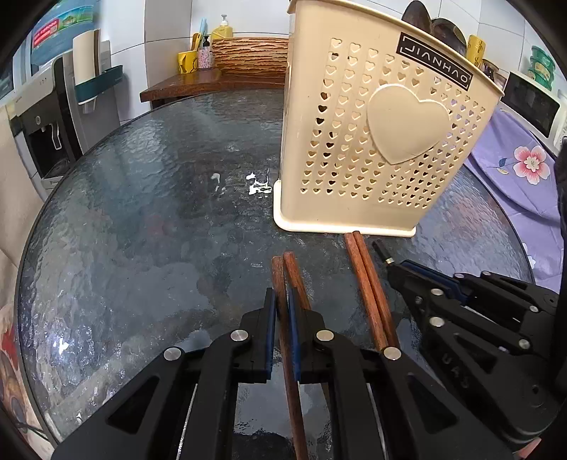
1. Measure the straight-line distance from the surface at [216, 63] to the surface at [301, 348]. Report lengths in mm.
811 mm.
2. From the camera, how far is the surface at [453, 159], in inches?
4 in.
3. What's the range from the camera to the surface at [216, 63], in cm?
53 cm.
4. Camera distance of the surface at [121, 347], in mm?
96 mm.
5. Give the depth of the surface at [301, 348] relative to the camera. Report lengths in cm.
7 cm.
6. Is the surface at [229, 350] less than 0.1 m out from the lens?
Yep.
